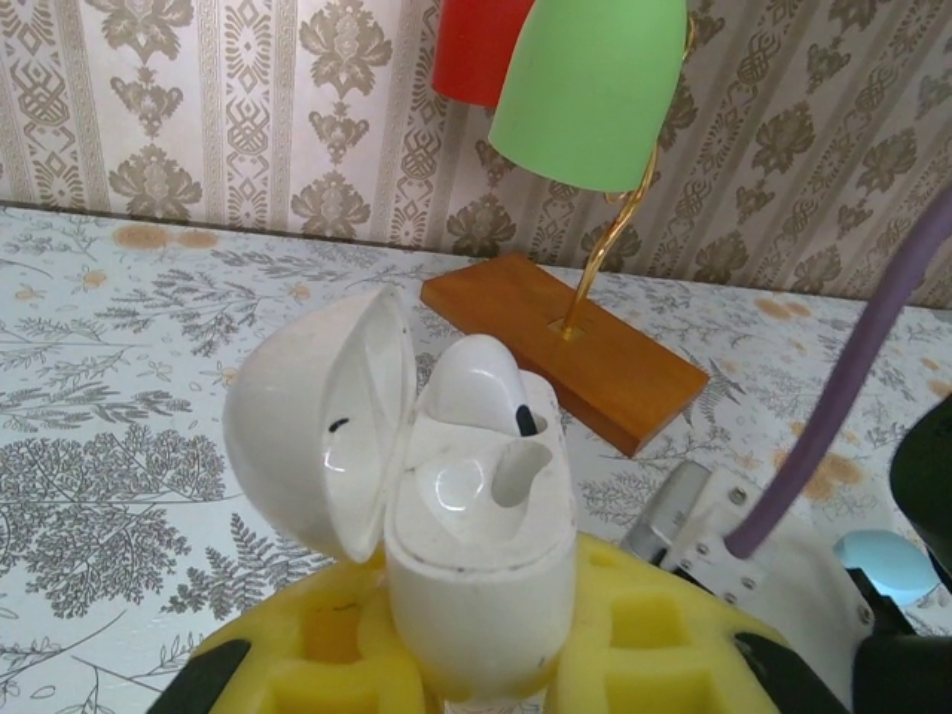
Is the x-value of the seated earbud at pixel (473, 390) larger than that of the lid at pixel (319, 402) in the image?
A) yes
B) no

A

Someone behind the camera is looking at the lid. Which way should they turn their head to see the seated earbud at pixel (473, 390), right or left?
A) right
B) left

A

